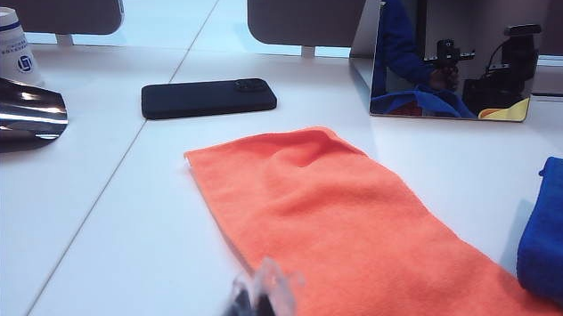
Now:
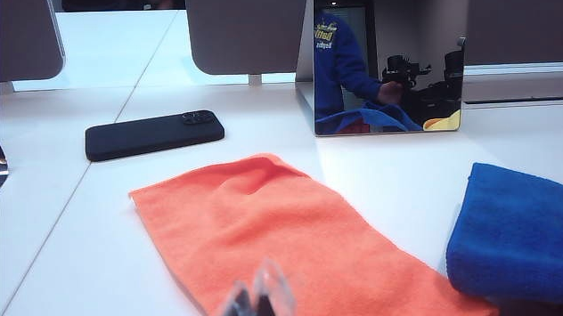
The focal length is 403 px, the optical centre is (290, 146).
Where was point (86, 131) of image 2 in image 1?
[143, 89]
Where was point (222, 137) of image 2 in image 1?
[274, 107]
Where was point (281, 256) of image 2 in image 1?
[336, 233]
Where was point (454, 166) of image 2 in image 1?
[519, 159]
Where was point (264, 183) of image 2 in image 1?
[318, 157]
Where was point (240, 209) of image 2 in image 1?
[294, 181]
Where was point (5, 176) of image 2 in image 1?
[65, 125]
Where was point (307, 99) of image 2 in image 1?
[363, 76]
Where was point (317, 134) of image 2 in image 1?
[372, 113]
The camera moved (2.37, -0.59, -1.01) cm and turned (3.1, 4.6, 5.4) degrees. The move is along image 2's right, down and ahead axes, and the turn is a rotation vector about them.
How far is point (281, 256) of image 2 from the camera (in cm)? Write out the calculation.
Same point in image 1: (336, 233)
Lens distortion: small
With the camera's turn undone = (336, 233) rotated by (-3.1, -4.6, -5.4) degrees = (313, 252)
Disparity in x = 313 - 281 = 32 px
Pixels from centre = 313 - 290 = 23 px
Depth = (focal length * move right - pixels from centre * move ahead) / disparity = (403 * 2.37 - 23 * (-1.01)) / 32 = (955.11 - (-23.23)) / 32 = 978.34 / 32 = 30.6 cm
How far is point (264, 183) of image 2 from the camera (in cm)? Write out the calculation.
Same point in image 1: (318, 157)
Lens distortion: small
With the camera's turn undone = (318, 157) rotated by (-3.1, -4.6, -5.4) degrees = (288, 178)
Disparity in x = 288 - 264 = 24 px
Pixels from centre = 288 - 290 = -2 px
Depth = (focal length * move right - pixels from centre * move ahead) / disparity = (403 * 2.37 - (-2) * (-1.01)) / 24 = (955.11 - 2.02) / 24 = 953.09 / 24 = 39.7 cm
